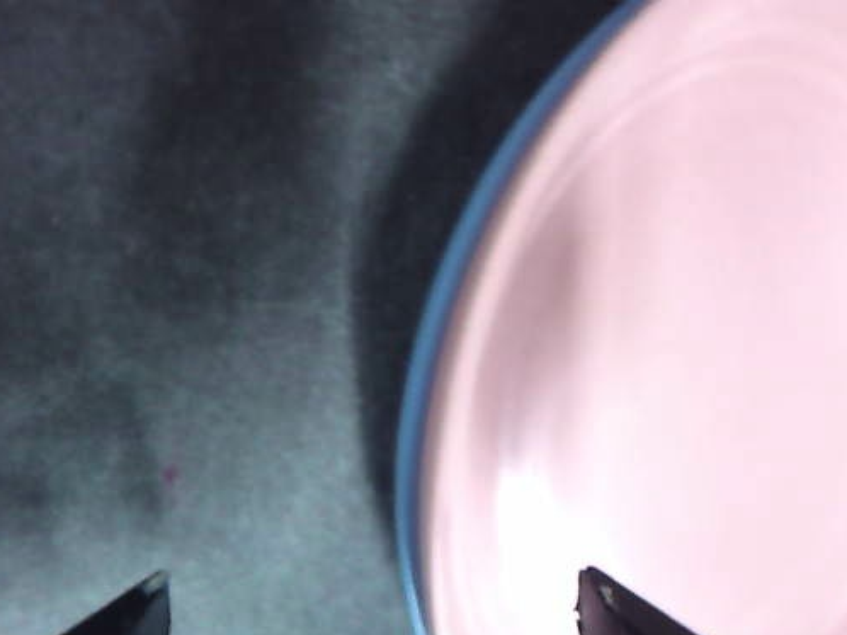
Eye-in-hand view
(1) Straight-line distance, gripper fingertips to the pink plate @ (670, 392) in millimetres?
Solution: About 89 mm from the pink plate @ (670, 392).
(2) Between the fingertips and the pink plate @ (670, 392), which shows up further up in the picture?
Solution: In the picture, the pink plate @ (670, 392) appears further up.
